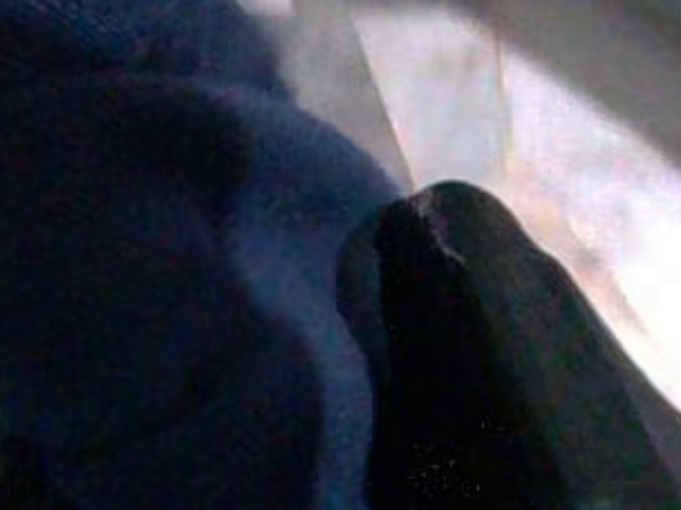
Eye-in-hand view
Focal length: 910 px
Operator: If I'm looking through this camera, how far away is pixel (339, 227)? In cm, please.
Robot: 8.3
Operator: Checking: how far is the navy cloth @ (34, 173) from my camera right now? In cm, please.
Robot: 6.3
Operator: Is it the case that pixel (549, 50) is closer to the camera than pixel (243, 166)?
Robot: No.
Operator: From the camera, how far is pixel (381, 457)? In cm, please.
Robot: 7.5
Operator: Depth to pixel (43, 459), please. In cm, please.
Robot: 6.4
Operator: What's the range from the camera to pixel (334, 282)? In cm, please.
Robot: 8.0
